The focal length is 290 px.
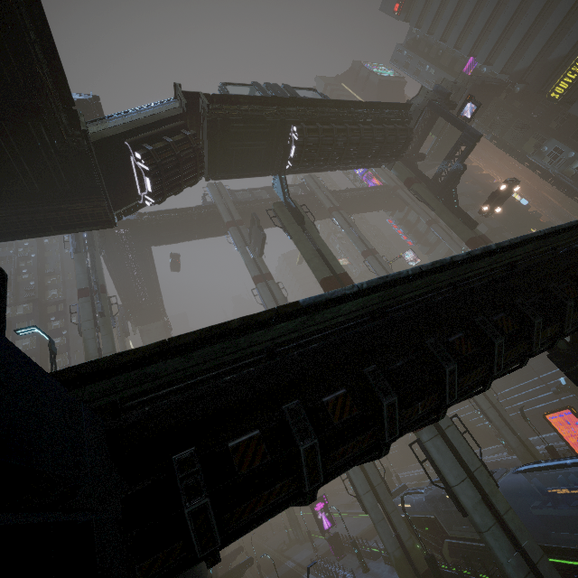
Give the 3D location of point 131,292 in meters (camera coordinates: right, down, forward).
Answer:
(-23.93, 0.48, 43.88)

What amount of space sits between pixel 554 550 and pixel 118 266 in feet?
152

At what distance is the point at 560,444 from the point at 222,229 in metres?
47.2

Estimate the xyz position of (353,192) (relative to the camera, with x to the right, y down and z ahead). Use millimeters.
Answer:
(10962, -16329, 49062)

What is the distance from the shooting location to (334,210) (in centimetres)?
4194

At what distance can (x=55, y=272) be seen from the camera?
48.1 meters

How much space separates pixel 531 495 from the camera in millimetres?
16422

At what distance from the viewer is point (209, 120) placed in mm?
17938

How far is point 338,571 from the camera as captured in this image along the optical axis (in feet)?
92.2

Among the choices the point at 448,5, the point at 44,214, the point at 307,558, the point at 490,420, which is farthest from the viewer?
the point at 448,5

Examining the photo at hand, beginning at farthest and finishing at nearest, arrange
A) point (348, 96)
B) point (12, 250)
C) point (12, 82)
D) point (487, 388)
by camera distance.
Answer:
1. point (348, 96)
2. point (12, 250)
3. point (12, 82)
4. point (487, 388)

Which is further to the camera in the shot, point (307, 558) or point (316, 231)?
point (307, 558)

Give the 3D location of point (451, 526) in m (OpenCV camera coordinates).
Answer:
(11.79, 17.24, 21.02)

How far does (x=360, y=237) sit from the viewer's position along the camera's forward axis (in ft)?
130

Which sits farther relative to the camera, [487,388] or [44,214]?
[44,214]

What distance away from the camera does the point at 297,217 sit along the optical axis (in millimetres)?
21547

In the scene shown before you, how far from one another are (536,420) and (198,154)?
157 ft

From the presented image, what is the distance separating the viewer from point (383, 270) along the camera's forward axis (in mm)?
36562

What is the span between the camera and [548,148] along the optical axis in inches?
1476

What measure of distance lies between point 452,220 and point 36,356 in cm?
5253

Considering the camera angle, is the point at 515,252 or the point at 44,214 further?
the point at 44,214

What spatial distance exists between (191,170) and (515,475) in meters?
26.5

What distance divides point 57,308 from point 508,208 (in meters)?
77.8
